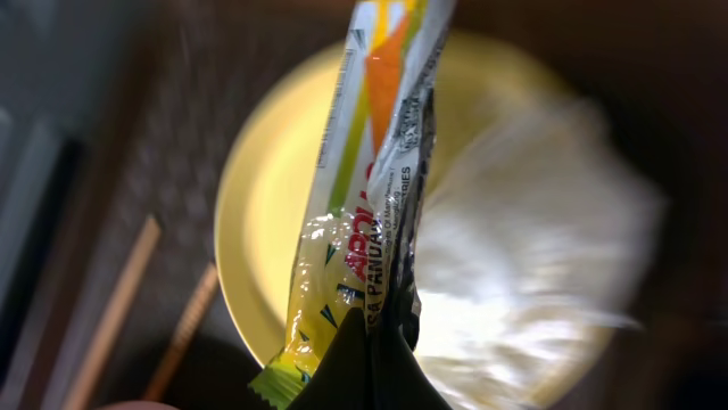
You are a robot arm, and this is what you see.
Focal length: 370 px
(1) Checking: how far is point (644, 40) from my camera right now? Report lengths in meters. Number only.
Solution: 0.187
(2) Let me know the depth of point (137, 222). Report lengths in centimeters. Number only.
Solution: 20.8
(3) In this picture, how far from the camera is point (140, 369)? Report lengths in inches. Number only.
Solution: 8.0
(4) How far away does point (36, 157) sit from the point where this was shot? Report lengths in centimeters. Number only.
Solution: 18.5
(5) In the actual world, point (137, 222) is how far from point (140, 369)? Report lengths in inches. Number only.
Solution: 3.2
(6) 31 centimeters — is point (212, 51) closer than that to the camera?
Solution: yep
